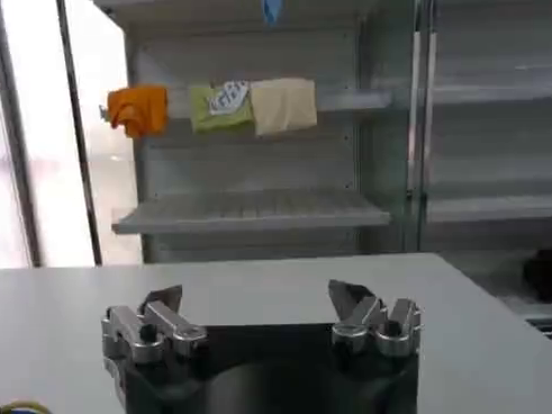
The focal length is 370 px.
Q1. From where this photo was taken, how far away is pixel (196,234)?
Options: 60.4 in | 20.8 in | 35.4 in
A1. 60.4 in

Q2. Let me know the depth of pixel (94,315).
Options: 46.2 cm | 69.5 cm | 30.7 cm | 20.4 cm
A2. 46.2 cm

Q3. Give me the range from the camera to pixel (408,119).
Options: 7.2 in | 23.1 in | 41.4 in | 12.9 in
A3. 41.4 in

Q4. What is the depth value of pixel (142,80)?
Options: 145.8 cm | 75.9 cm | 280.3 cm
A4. 145.8 cm

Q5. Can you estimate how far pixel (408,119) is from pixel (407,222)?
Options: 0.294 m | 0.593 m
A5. 0.294 m

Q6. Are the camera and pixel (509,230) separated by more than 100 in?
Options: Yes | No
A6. No

